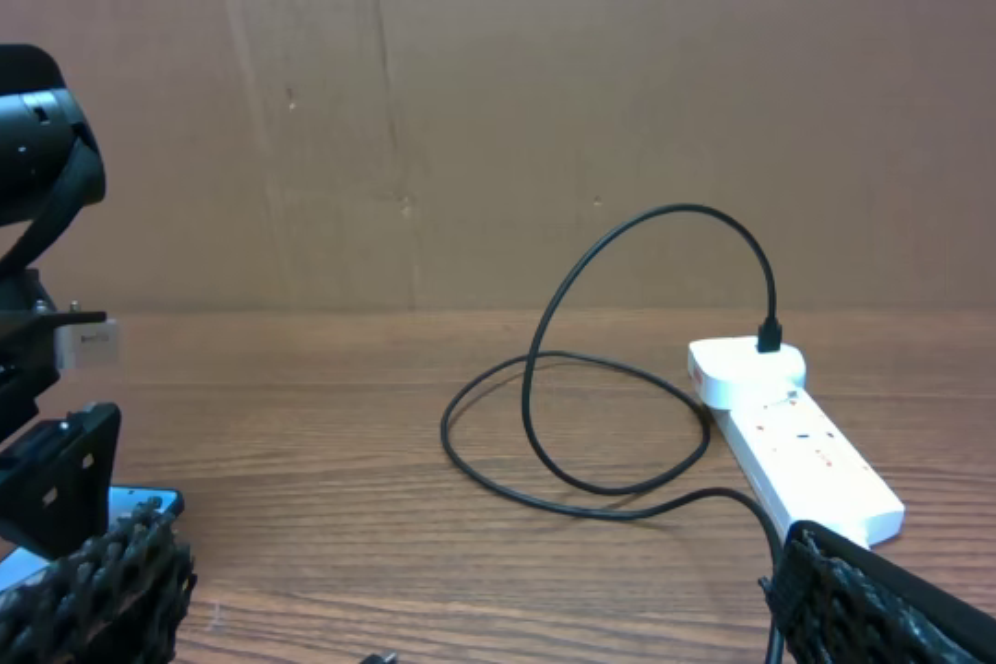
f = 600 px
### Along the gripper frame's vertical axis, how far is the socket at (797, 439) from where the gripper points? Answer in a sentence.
Go 141 mm down.

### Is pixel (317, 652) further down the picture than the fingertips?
Yes.

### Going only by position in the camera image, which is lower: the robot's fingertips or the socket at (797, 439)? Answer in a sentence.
In the camera image, the robot's fingertips appear lower than the socket at (797, 439).

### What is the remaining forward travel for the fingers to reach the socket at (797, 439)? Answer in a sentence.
I'd say 232 mm.

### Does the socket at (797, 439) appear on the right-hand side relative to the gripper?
Yes.

